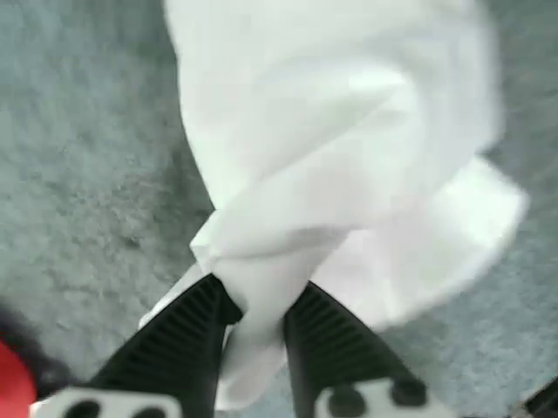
distance from camera to pixel column 539, row 375 = 23 cm
depth reading for pixel column 472, row 382 = 23 cm
pixel column 498, row 119 distance to camera = 18 cm
distance from camera to pixel column 87, row 401 = 7 cm
